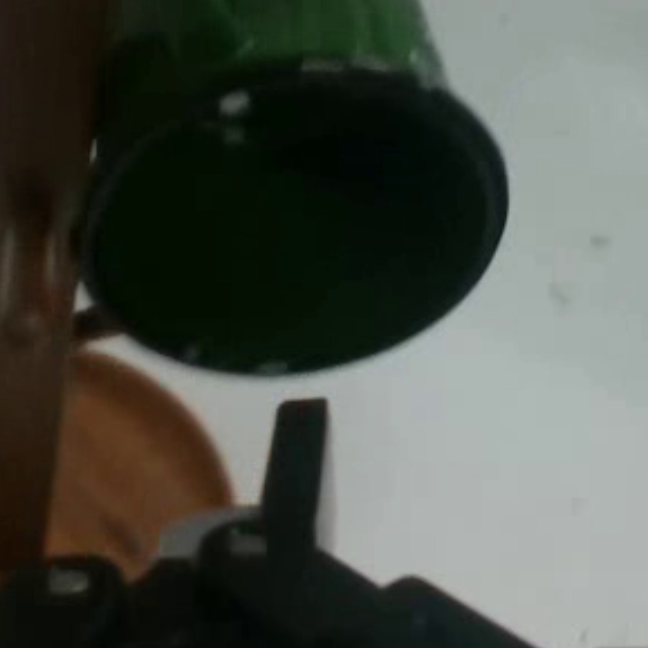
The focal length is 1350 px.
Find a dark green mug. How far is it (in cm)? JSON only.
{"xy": [299, 198], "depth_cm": 34.0}
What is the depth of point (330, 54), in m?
0.254
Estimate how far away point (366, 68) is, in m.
0.255
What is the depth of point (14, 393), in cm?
35.8
